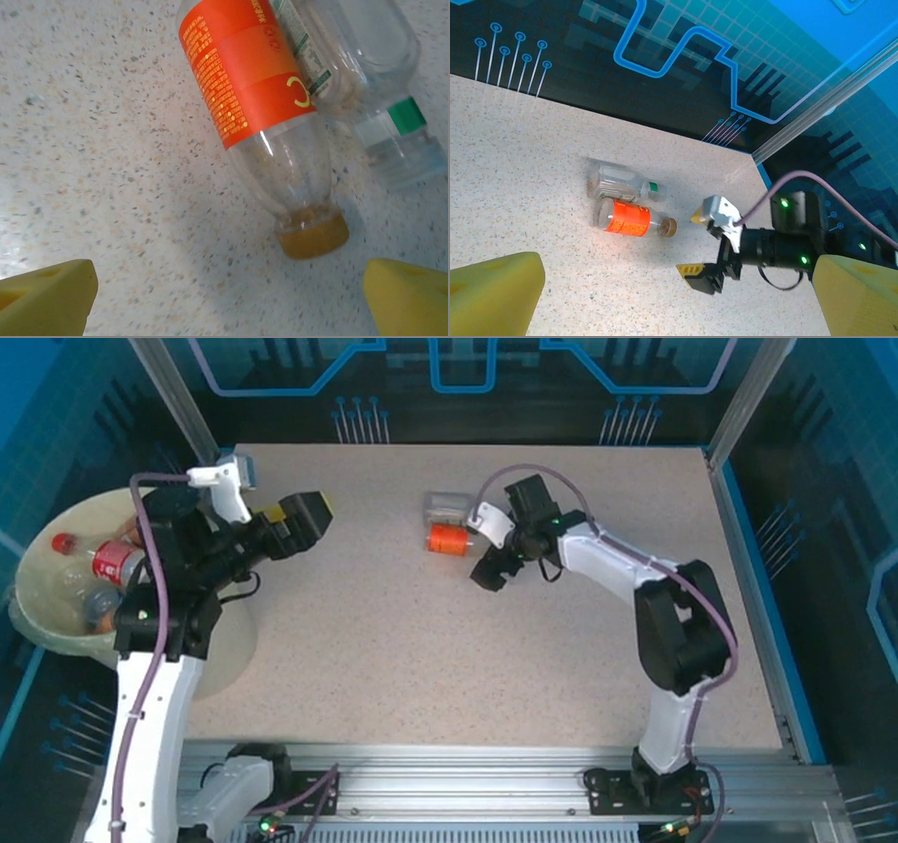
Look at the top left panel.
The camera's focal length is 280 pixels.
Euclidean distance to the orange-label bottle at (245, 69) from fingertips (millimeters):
97
